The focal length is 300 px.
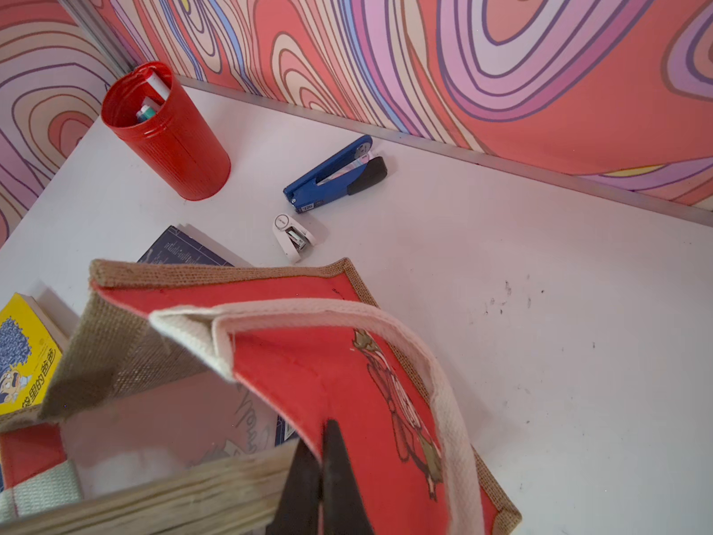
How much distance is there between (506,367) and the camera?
1.217 feet

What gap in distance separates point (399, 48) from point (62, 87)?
0.67 meters

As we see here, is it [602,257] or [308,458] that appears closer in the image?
[308,458]

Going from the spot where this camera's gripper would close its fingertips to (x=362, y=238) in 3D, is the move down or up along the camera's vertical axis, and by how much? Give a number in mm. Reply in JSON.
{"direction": "up", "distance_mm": 89}

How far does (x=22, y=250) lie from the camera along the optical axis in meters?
0.47

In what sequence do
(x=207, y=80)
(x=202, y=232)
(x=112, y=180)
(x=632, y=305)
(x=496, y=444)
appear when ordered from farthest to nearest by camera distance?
1. (x=207, y=80)
2. (x=112, y=180)
3. (x=202, y=232)
4. (x=632, y=305)
5. (x=496, y=444)

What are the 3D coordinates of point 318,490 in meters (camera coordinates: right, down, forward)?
(-0.009, 0.050, 0.071)

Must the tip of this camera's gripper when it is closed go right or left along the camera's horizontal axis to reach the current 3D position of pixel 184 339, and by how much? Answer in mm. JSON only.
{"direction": "left", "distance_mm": 46}

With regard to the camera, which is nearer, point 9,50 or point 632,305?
point 632,305

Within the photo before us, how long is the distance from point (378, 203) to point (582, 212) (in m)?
0.27

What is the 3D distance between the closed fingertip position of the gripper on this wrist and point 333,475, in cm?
2.5

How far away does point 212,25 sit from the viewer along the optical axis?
0.48 m

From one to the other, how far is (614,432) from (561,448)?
56 millimetres

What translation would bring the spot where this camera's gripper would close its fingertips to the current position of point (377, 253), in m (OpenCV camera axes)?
(0.037, -0.069, 0.334)

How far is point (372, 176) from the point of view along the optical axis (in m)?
0.45

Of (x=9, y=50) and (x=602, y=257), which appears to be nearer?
(x=602, y=257)

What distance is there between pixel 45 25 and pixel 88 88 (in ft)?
0.36

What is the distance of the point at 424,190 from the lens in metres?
0.46

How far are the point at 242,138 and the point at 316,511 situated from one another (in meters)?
0.56

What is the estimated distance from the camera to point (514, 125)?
0.44 metres

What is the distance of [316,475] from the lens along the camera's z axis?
0.235 ft

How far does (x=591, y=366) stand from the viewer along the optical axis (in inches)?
14.43

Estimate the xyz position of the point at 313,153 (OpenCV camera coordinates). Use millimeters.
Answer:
(-75, -178, 495)

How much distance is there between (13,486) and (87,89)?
0.74 metres

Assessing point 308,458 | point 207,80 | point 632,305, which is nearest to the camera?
point 308,458

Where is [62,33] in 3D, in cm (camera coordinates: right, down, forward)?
(-57.1, -42.4, 51.9)

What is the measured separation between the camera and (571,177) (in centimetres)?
45.7
